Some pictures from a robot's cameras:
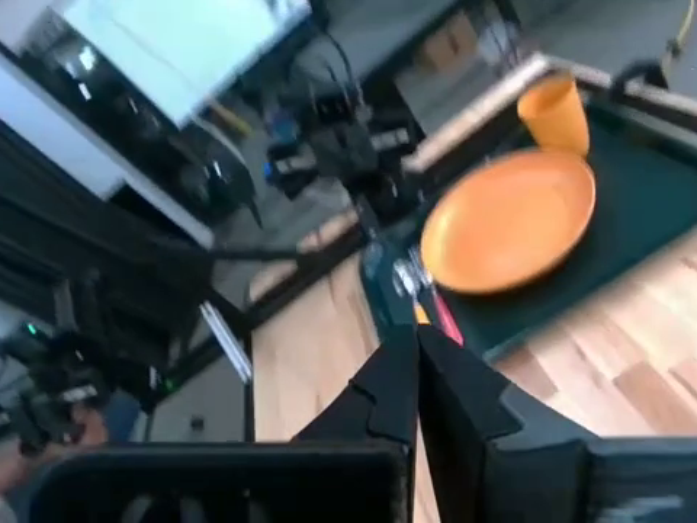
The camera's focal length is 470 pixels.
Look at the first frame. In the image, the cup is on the right.
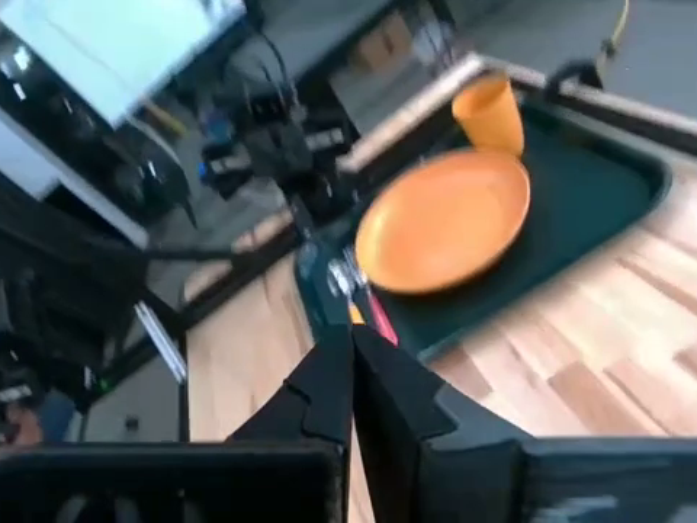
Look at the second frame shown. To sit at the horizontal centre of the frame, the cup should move left.
